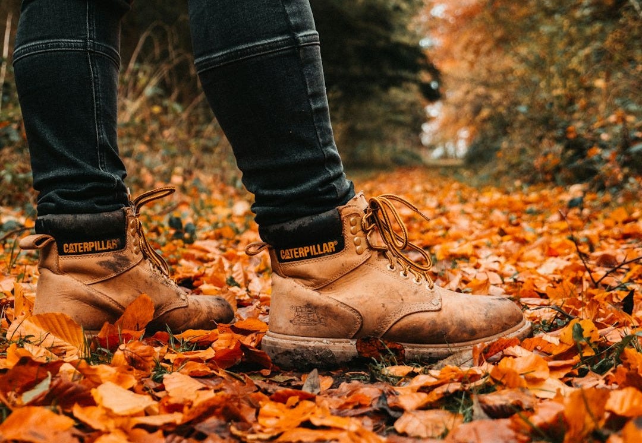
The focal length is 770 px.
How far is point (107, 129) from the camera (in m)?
0.892
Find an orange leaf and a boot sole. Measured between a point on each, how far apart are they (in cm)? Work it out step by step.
Orange leaf: pixel (52, 332), depth ≈ 83.3 cm
Boot sole: pixel (348, 348), depth ≈ 86.0 cm
Gap in the image plane ≈ 32.0 cm
Depth gap = 86.0 − 83.3 = 2.7 cm
Total distance = √(gap in the image plane² + depth gap²) = √(32.0² + 2.7²) = 32.1 cm
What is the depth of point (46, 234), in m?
0.865
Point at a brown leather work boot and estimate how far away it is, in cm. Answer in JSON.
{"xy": [367, 291], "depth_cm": 86.1}
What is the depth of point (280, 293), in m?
0.876
